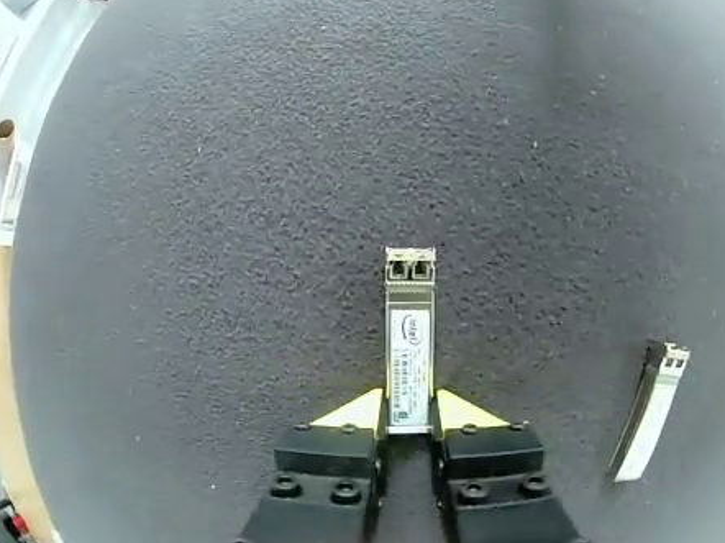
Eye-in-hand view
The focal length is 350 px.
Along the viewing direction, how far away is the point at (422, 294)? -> about 3.9 in
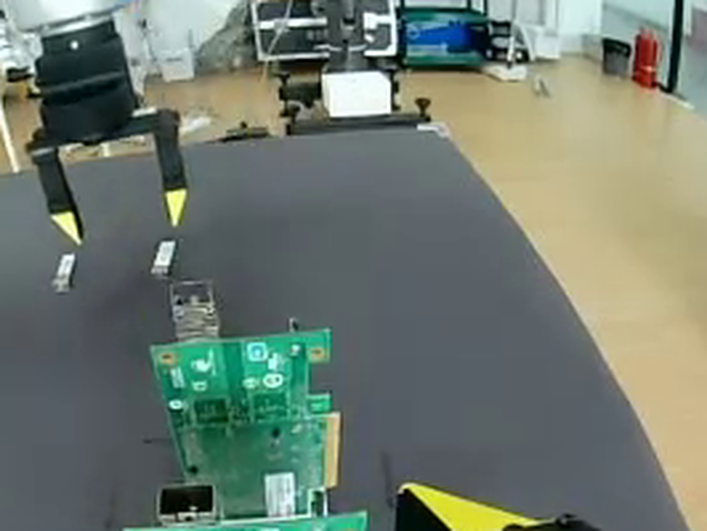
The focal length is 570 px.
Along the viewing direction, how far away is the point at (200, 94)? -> about 120.5 in
